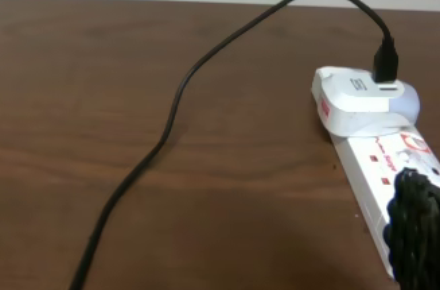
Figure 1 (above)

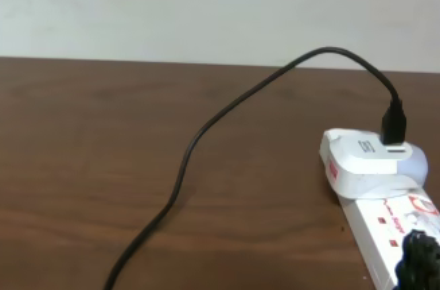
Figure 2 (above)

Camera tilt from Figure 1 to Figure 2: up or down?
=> Up
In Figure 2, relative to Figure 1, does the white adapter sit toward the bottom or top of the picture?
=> Bottom
